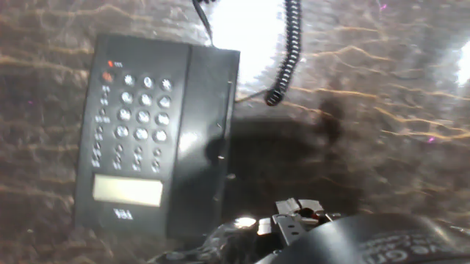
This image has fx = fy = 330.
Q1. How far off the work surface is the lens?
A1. 0.36 meters.

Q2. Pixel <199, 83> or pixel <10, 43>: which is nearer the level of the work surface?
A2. Pixel <10, 43>.

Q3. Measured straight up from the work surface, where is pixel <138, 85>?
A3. 0.03 meters.

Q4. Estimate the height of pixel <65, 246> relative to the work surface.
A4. 0.00 meters.

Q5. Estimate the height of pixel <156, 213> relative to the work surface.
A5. 0.05 meters.

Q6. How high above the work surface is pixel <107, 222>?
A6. 0.05 meters.

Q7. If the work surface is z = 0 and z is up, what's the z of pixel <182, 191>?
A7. 0.05 meters.

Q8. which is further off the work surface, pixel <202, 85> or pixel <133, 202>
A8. Pixel <133, 202>.

